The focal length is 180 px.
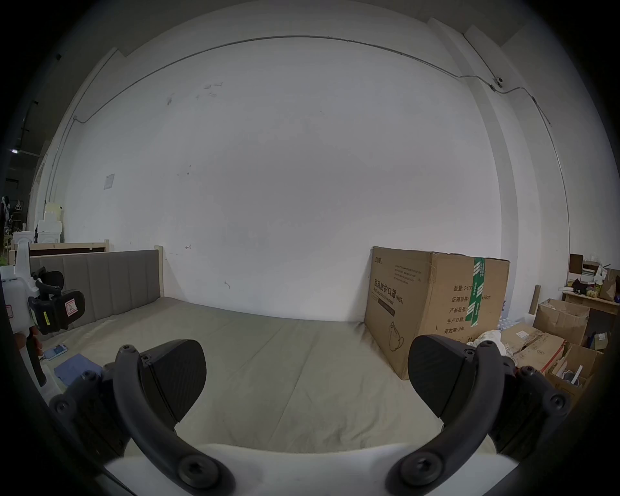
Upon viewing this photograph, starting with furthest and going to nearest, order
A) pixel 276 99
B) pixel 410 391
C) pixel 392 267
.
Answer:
1. pixel 276 99
2. pixel 392 267
3. pixel 410 391

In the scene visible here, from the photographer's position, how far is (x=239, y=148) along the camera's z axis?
1.106 metres

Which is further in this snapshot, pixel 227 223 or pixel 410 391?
pixel 227 223

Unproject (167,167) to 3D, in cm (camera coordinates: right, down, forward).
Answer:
(-115.9, -66.1, 110.4)

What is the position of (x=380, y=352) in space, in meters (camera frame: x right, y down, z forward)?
(0.337, 0.494, 0.744)

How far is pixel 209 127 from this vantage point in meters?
1.097

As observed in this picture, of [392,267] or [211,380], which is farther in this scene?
[392,267]

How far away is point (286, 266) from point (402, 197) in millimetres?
897

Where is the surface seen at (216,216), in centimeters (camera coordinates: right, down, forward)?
(-62.7, -21.8, 112.2)

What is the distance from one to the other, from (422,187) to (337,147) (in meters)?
0.667

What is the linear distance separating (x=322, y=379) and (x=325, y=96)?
5.667ft

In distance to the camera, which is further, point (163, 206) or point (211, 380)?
point (163, 206)

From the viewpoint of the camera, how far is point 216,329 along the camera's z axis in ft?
2.698

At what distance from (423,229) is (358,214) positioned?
498mm

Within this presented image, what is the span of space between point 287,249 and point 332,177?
0.541 meters

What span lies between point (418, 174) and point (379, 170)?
1.009ft

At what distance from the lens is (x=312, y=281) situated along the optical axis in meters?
1.139

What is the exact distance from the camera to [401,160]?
110.5 cm

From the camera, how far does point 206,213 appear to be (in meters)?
1.121

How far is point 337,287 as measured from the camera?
1.141 meters

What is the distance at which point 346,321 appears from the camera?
1118 millimetres

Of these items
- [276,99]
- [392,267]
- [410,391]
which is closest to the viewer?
[410,391]

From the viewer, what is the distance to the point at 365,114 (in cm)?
109.4
